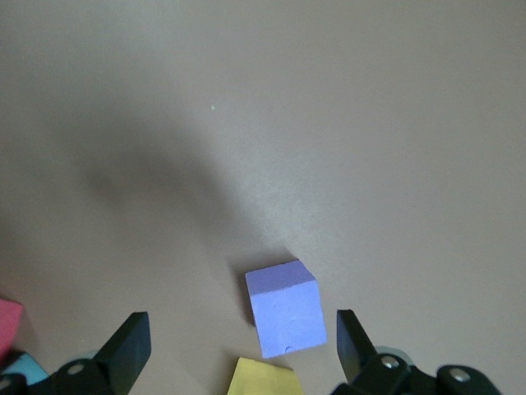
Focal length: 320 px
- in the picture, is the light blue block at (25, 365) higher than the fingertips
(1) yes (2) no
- 2
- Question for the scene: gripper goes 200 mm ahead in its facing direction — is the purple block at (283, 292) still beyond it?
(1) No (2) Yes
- 1
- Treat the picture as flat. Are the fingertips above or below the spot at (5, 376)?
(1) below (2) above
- 2
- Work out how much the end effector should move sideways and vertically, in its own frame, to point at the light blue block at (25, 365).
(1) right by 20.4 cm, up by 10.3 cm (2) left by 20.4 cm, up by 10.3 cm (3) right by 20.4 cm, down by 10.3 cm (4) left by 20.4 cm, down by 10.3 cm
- 4
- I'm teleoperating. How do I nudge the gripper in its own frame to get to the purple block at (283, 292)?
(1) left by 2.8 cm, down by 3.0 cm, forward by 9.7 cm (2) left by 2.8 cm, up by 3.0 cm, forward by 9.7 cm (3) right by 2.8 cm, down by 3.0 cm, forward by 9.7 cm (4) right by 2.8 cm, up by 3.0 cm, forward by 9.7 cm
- 3
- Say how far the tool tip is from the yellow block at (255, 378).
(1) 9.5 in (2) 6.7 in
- 2
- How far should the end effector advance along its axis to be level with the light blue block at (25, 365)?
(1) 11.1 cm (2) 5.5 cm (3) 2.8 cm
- 1
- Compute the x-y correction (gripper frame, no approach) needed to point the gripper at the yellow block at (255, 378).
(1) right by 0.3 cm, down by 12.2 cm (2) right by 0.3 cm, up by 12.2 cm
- 1
